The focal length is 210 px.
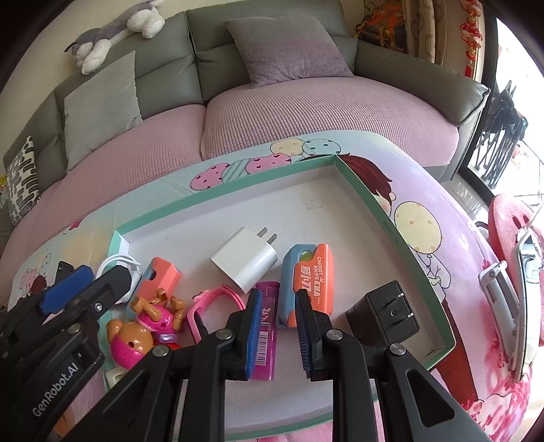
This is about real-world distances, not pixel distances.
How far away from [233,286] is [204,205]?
0.10 m

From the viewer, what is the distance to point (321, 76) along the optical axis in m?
0.59

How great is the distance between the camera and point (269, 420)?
0.380 ft

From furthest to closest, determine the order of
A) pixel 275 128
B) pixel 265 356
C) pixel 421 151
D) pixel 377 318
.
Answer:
1. pixel 421 151
2. pixel 275 128
3. pixel 265 356
4. pixel 377 318

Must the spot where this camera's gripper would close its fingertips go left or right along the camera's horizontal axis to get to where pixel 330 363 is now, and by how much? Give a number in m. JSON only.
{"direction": "right", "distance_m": 0.019}

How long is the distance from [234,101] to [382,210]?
0.56 metres

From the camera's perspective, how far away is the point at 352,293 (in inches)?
6.51

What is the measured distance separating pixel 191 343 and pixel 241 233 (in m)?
0.11

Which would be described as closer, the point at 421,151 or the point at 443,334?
the point at 443,334

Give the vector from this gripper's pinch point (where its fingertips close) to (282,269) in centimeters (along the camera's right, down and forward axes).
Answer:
(0.4, -1.3, 4.3)

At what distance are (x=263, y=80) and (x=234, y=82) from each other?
0.18 meters

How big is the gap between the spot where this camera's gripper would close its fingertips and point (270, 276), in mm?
52

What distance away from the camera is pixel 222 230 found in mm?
220

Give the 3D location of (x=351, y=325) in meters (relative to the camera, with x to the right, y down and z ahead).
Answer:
(0.059, 0.066, 0.146)

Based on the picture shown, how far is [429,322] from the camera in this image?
132 millimetres

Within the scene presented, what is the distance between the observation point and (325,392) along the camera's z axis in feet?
0.41

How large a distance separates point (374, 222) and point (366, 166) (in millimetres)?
102

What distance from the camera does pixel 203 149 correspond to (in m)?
0.42

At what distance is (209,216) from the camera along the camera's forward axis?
0.23 metres

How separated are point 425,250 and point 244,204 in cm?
20.4

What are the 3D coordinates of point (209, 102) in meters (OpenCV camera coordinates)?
(-0.271, -0.565, 0.692)

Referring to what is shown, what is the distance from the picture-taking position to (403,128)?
1.313 ft

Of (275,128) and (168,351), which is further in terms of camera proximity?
(275,128)

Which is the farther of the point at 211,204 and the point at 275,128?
the point at 275,128

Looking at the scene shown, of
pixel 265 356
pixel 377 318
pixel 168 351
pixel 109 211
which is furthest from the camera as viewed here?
pixel 109 211

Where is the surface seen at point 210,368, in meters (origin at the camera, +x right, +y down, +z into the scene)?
(-0.022, 0.043, 0.059)

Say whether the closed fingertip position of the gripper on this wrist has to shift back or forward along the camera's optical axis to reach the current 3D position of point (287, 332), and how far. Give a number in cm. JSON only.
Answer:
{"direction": "forward", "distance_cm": 2.5}
